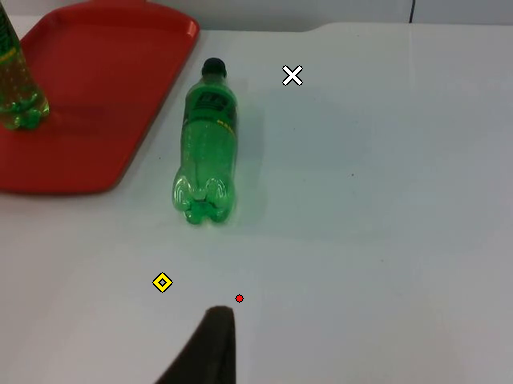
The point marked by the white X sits 25.7in from the camera.
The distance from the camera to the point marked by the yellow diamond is 17.9in.
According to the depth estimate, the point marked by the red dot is 17.3in from the camera.
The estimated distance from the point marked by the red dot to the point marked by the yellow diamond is 2.9in.
